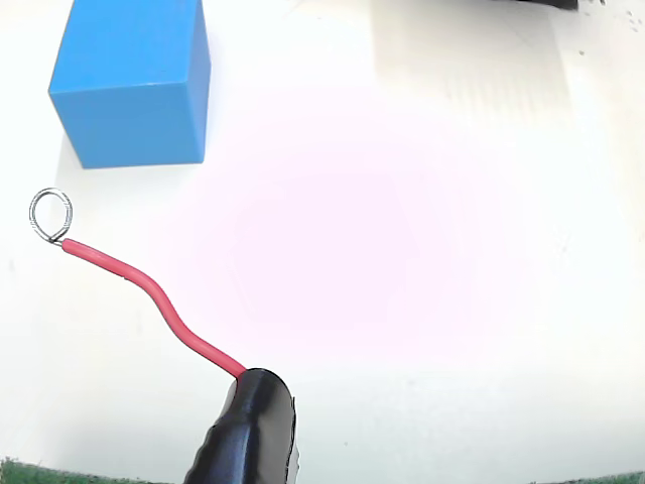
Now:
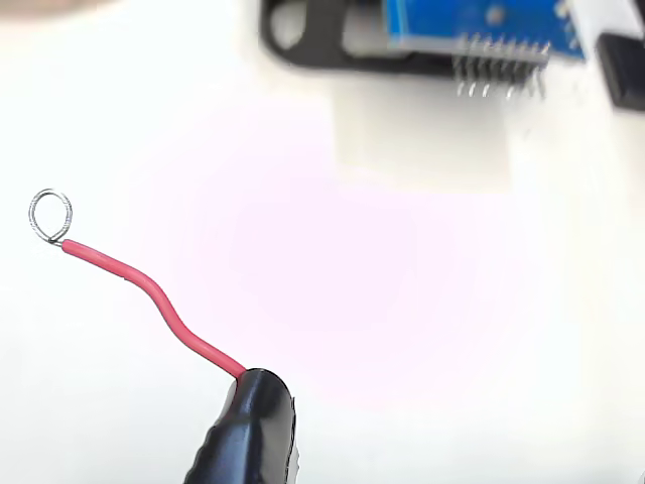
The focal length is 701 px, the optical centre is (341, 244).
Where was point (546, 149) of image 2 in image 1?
[602, 74]
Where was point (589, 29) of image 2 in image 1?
out of view
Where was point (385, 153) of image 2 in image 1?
[431, 68]
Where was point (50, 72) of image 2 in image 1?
out of view
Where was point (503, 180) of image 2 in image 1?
[558, 102]
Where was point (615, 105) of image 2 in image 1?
out of view
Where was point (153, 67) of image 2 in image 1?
out of view
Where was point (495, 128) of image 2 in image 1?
[548, 49]
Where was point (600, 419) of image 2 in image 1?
out of view
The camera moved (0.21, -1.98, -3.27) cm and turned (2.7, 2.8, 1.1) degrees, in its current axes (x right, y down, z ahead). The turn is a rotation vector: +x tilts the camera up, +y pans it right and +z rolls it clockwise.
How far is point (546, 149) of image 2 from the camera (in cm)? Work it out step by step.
Match in image 1: (602, 74)
Lens distortion: too large to triangulate
Depth by eye ~ 33.6 cm
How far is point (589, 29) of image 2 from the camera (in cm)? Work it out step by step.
Match in image 1: out of view, so can't triangulate
Depth by eye ~ 38.4 cm
